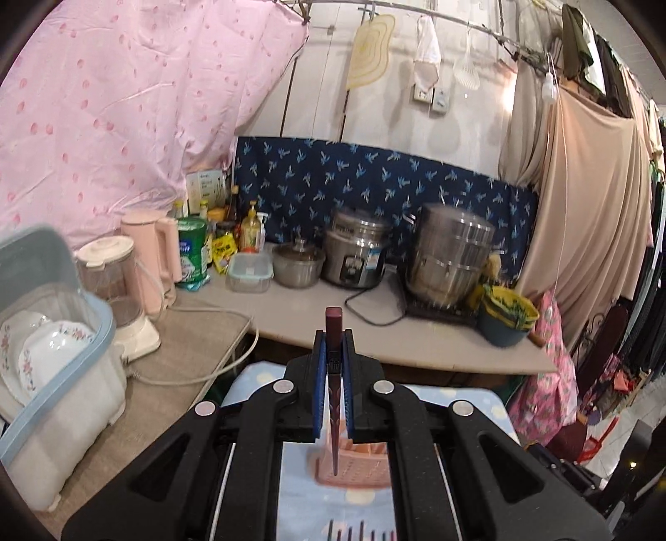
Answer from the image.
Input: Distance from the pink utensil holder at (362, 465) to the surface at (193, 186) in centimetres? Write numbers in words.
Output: one hundred three centimetres
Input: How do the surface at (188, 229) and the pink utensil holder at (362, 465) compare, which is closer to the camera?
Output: the pink utensil holder at (362, 465)
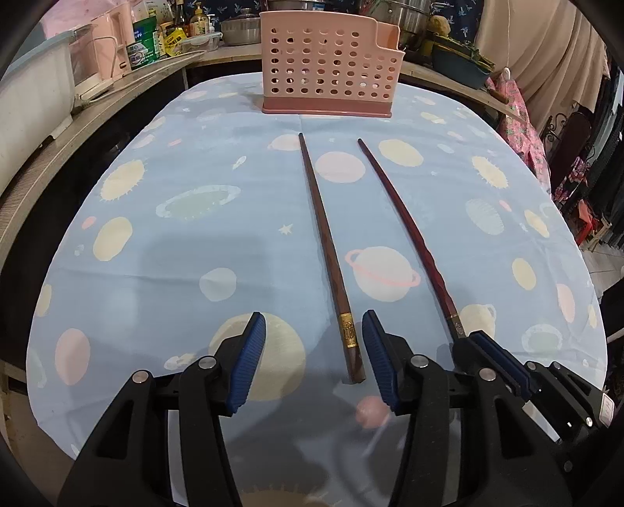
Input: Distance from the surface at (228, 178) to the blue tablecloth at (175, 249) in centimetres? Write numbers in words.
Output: eight centimetres
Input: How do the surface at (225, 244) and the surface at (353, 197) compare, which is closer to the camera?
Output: the surface at (225, 244)
